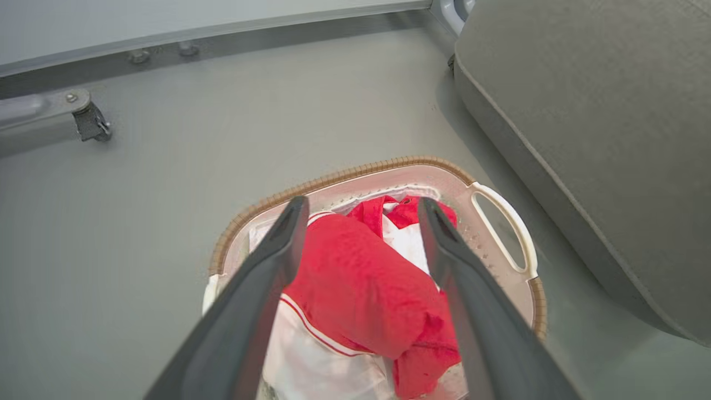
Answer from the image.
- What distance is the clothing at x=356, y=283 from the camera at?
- Approximately 22.6 cm
